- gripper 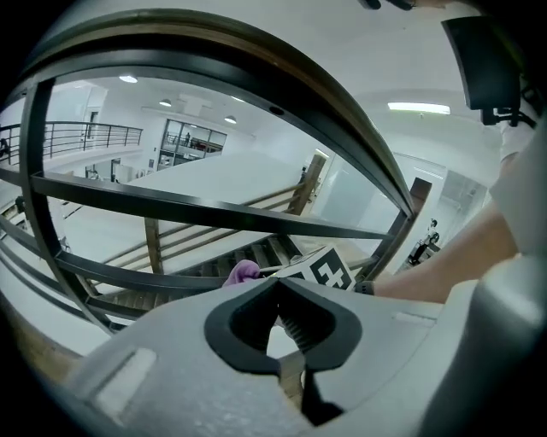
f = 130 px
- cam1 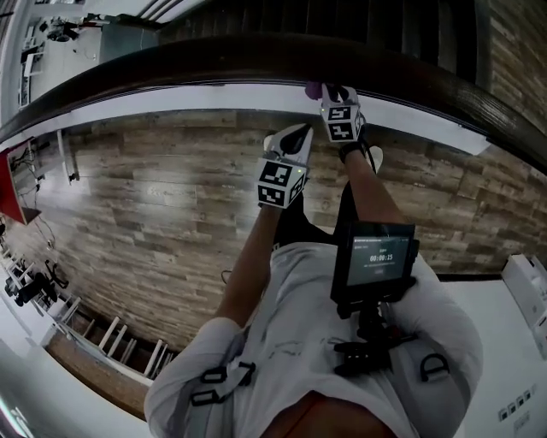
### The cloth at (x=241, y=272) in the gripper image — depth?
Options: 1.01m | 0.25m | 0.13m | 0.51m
0.25m

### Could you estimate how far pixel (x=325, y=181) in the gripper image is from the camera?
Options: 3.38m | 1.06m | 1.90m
3.38m

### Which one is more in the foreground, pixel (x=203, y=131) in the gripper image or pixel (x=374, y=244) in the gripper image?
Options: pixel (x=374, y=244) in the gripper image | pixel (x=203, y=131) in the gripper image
pixel (x=374, y=244) in the gripper image

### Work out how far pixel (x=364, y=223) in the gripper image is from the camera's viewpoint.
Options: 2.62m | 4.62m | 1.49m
2.62m

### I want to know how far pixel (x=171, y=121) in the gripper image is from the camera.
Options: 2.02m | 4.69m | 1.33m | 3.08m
4.69m

